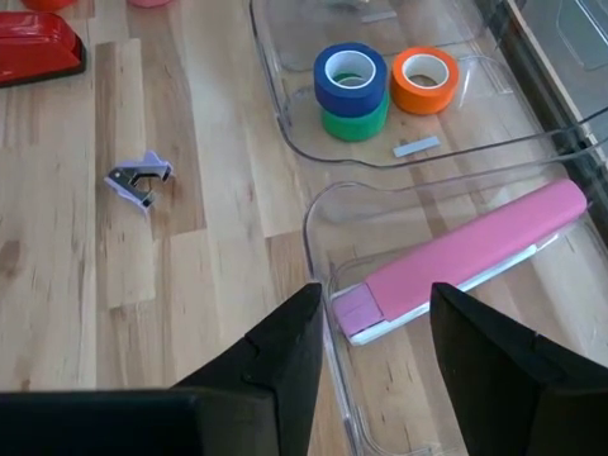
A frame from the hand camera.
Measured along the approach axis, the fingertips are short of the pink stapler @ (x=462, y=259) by 14cm.
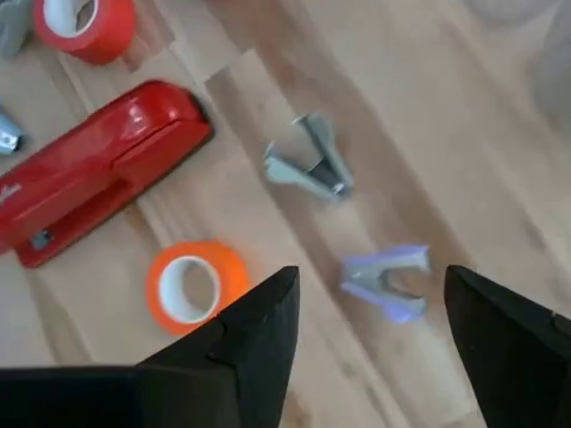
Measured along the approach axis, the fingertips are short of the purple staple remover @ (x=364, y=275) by 12cm.
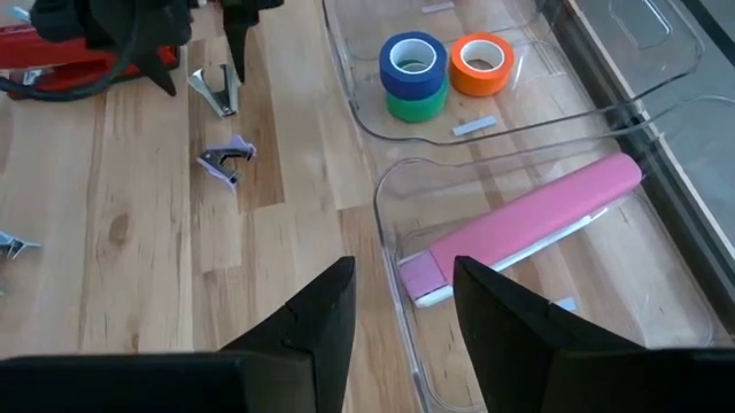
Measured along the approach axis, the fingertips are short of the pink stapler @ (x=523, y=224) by 13cm.
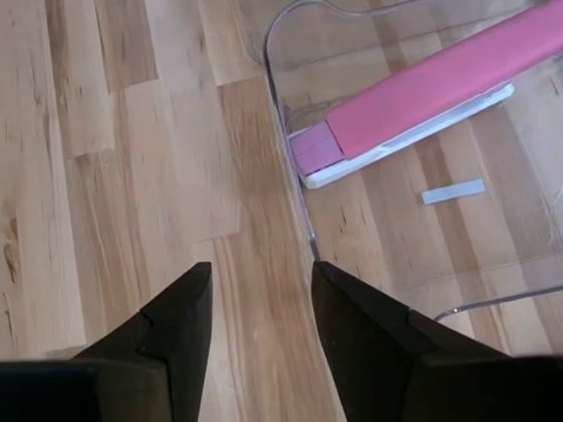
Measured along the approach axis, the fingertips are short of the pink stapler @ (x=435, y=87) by 13cm.
